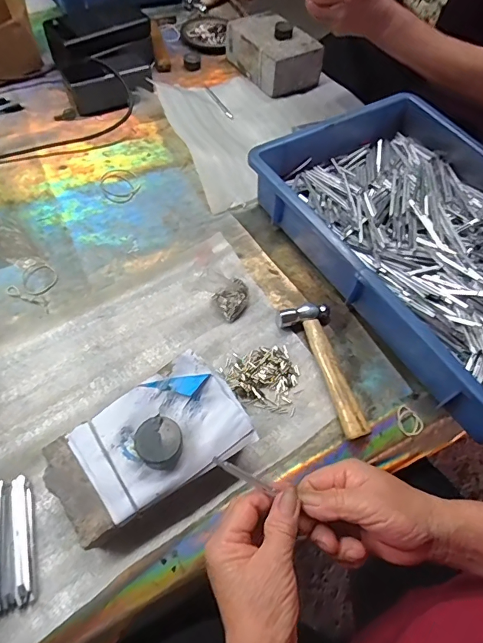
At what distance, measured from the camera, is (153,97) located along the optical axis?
628mm

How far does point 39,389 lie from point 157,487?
0.16 metres

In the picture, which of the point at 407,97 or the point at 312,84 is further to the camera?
the point at 312,84

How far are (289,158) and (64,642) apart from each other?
1.826ft

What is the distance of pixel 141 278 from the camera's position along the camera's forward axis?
1.606ft

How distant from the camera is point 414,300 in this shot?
0.45 metres

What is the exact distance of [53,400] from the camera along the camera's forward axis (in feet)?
1.30

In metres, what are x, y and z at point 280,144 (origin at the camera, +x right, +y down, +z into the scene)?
(0.049, -0.225, 0.525)

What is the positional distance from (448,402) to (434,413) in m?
0.03

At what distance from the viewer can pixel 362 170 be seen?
57.1 cm

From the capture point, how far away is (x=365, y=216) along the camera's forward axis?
511mm

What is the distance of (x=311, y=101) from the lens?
0.69 meters

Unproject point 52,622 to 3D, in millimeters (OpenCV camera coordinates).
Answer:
(-143, 227, 309)

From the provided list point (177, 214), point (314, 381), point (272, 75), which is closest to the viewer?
point (314, 381)

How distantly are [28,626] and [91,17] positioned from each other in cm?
76.0

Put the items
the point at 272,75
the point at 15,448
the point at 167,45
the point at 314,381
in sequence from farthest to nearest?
1. the point at 167,45
2. the point at 272,75
3. the point at 314,381
4. the point at 15,448

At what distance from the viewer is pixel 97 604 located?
1.065 feet

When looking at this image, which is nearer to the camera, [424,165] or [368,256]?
[368,256]

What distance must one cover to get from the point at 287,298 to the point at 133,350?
0.616 ft

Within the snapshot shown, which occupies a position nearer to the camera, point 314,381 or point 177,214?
point 314,381

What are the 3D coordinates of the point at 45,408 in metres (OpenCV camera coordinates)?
(-0.187, 0.083, 0.393)

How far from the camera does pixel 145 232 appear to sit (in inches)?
20.93

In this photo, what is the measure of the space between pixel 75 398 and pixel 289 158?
39.8cm
